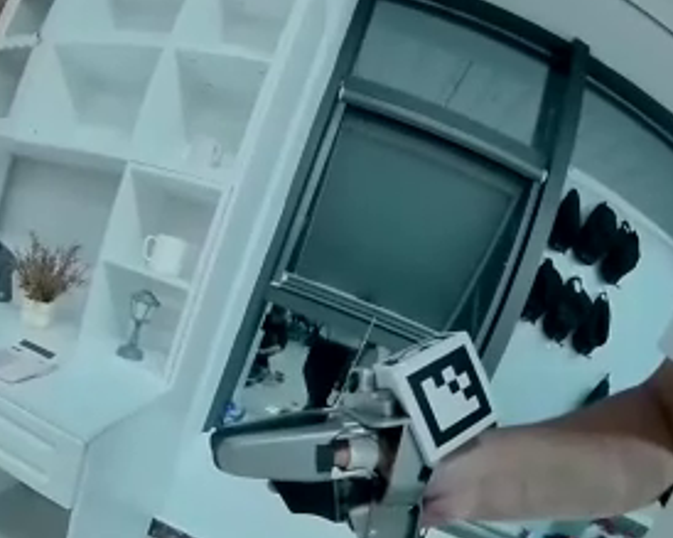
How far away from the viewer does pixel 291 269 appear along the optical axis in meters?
1.570

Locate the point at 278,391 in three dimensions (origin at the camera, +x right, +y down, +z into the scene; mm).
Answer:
(-234, 522, 1533)

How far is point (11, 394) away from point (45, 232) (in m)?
0.908

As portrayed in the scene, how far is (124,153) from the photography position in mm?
868

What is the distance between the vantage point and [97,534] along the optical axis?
0.537 meters

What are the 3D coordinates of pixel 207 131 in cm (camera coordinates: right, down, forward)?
(-37.0, -44.1, 112.9)

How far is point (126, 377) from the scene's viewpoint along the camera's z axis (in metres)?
0.733

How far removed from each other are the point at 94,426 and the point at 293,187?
1160 mm

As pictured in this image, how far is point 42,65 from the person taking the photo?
0.882 meters

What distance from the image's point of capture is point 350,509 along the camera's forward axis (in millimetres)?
240

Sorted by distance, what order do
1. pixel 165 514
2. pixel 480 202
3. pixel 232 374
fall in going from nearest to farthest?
pixel 165 514 → pixel 232 374 → pixel 480 202

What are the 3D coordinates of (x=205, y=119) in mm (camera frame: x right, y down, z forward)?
(-376, -482, 1129)

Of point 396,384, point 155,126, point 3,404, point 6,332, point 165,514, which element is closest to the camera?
point 396,384

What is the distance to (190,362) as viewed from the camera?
89.4 centimetres

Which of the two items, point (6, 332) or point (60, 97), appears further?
point (60, 97)

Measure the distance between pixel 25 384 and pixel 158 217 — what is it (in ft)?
2.236

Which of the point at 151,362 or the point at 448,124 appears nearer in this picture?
the point at 151,362

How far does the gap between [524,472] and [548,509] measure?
1.50 inches

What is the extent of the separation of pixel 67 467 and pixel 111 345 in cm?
50.3

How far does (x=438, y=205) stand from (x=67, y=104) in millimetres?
1441

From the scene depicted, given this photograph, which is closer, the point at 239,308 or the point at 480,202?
the point at 239,308

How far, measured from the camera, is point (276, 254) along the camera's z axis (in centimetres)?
145.9

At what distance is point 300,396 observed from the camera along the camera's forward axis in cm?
153.8
